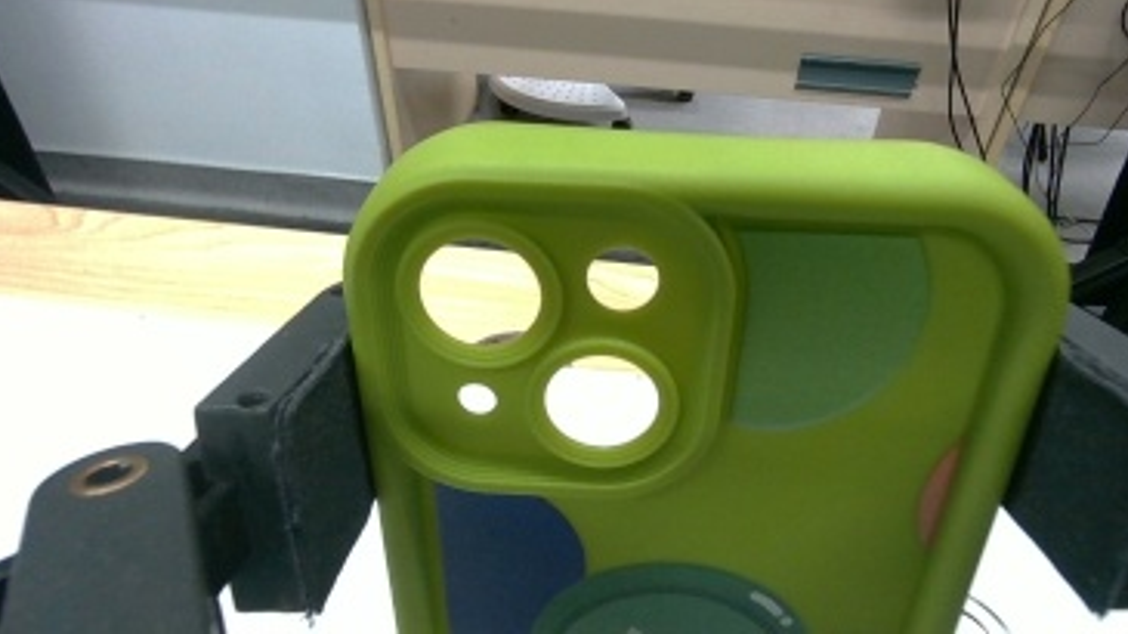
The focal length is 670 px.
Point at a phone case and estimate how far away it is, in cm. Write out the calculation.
Location: (814, 381)
Opposite edges: (360, 378), (1039, 378)
Apparent size = 1039 - 360 = 679 px
Actual size ~ 7.0 cm
Depth = focal length * actual size / apparent size = 670 * 7.0 / 679 = 6.9 cm
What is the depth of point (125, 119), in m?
1.406
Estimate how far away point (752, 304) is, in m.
0.064
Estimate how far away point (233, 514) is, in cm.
6.2
